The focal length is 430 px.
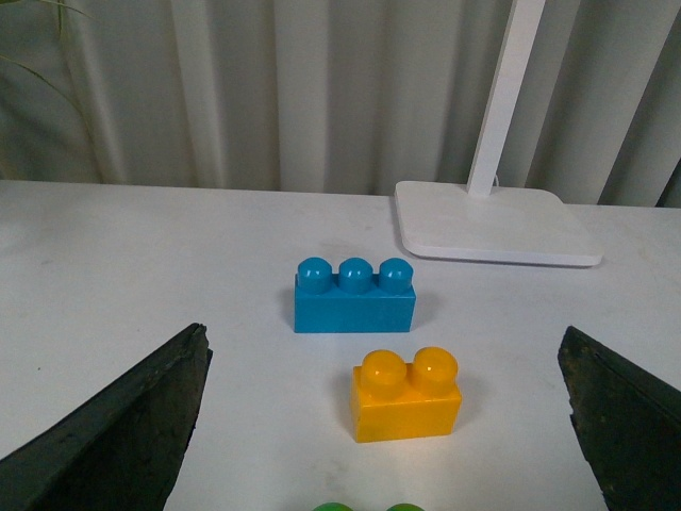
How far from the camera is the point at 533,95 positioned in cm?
55.6

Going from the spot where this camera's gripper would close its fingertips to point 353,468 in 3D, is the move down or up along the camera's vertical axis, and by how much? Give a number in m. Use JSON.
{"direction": "down", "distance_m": 0.107}

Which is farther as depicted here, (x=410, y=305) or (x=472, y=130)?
(x=472, y=130)

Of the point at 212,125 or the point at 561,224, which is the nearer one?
the point at 561,224

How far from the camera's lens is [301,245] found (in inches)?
18.51

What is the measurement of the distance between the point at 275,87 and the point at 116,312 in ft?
1.225

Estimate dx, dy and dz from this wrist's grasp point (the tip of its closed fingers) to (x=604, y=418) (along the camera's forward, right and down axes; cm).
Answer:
(-1.7, 4.3, 1.3)

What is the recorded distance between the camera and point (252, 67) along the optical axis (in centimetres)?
57.2

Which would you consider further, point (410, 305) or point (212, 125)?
point (212, 125)

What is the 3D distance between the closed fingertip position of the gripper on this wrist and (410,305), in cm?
24.4

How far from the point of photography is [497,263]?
1.497 ft

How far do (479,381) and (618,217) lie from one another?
1.302ft

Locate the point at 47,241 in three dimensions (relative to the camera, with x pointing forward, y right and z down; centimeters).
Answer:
(45.4, -31.6, -2.2)

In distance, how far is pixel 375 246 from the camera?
0.475 metres

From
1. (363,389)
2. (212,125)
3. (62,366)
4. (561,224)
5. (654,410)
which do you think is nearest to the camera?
(654,410)

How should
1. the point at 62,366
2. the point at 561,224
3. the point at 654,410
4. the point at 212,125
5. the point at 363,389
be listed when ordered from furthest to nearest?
the point at 212,125, the point at 561,224, the point at 62,366, the point at 363,389, the point at 654,410

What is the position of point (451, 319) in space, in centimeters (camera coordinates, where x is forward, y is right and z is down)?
(37.5, 9.9, 5.1)

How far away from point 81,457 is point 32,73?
690 mm

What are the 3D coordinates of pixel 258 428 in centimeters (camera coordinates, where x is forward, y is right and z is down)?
(27.6, -5.4, 10.9)

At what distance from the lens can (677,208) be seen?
61.1 cm

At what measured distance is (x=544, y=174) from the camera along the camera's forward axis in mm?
663

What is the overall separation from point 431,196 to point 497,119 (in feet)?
0.386

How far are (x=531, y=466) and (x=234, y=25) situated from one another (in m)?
0.561

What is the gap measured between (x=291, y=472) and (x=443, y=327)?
178 mm

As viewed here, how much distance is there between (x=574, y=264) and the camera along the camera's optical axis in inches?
17.79

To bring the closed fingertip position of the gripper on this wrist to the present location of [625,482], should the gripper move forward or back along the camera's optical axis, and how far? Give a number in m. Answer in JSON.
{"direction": "back", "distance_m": 0.022}

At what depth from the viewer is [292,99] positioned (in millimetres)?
567
